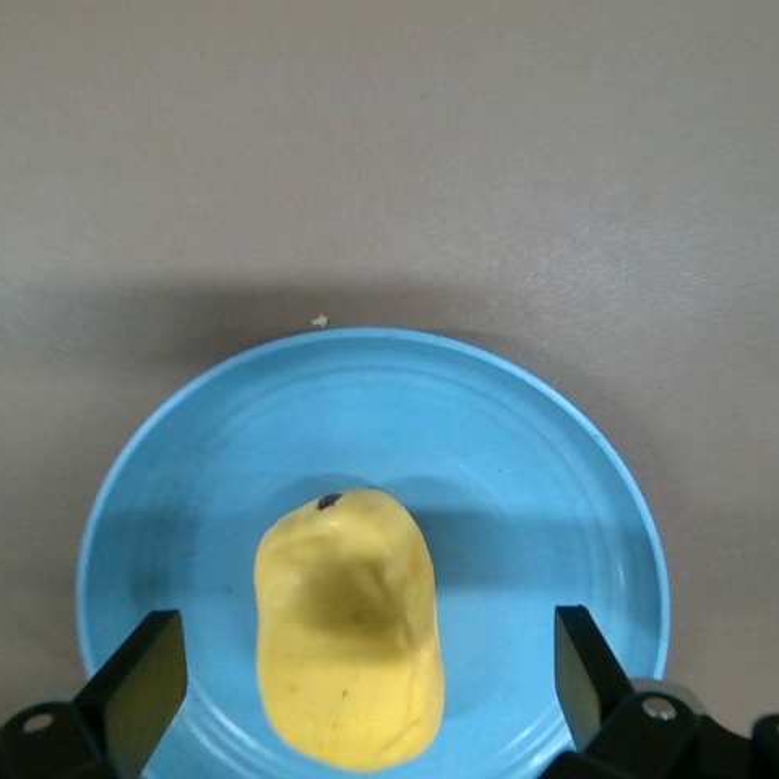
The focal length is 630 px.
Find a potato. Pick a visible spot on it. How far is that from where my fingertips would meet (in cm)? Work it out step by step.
Where the fingertips would meet: pixel (370, 620), depth ≈ 16.4 cm
Potato: pixel (348, 649), depth ≈ 18.2 cm
Forward = object depth - fingertip depth = 18.2 - 16.4 = 1.8 cm
Right of the fingertips ≈ -0.8 cm
Down from the fingertips ≈ 1.5 cm
Distance = sqrt(forward^2 + right^2 + down^2) = sqrt(1.8^2 + (-0.8)^2 + 1.5^2) = 2.5 cm
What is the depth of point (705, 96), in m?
0.204
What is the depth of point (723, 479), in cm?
22.2
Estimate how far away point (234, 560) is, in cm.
22.8
